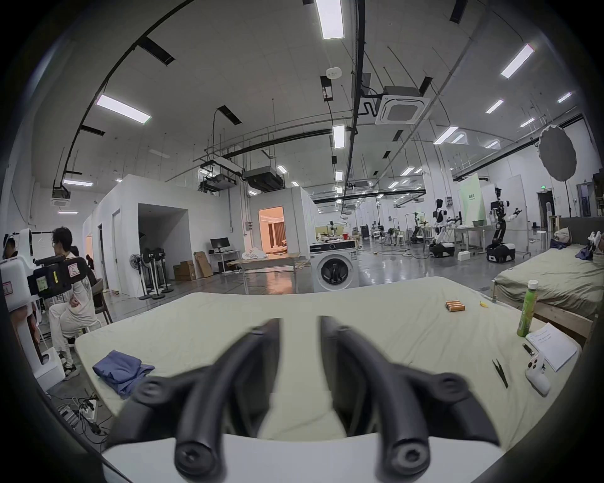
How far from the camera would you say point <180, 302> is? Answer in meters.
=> 1.10 m.
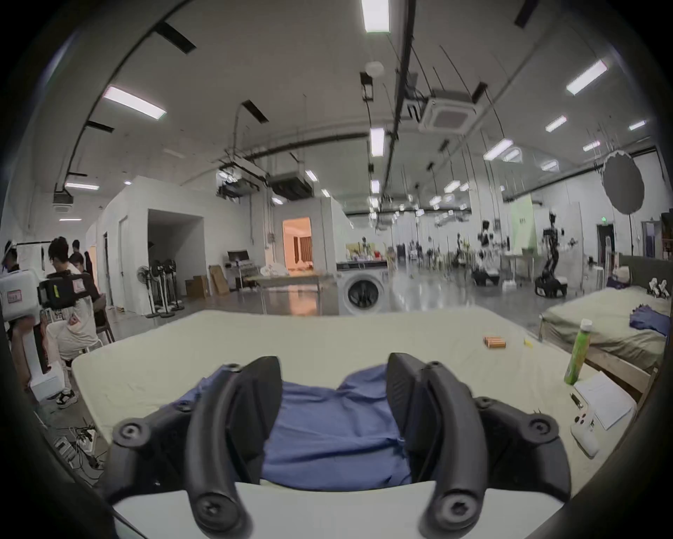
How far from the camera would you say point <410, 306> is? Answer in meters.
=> 3.27 m.
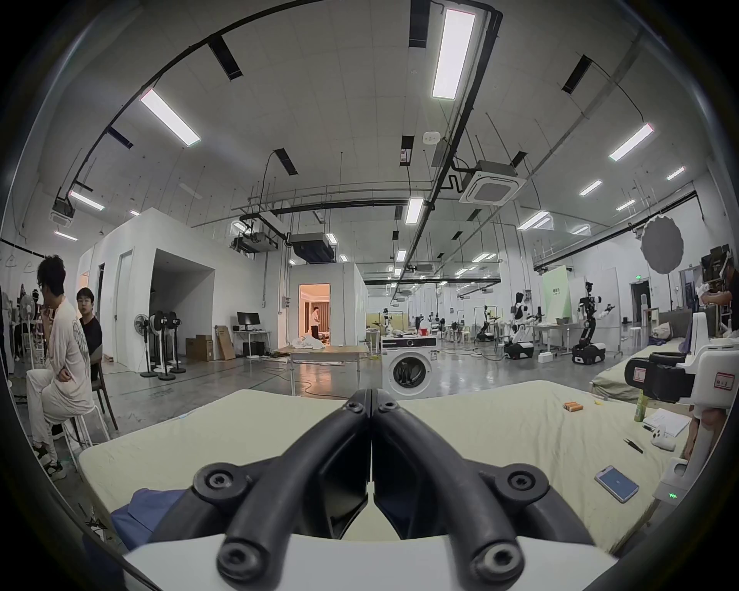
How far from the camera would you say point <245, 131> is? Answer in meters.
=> 3.64 m.
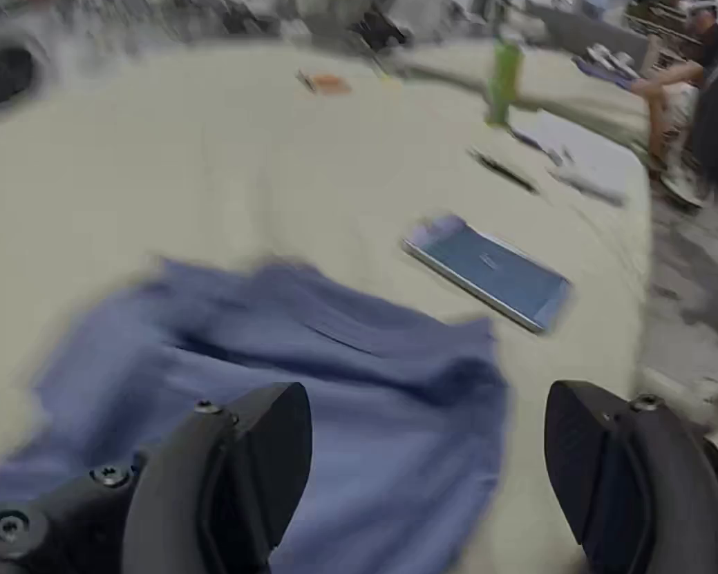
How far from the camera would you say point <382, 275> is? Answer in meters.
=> 0.34 m.
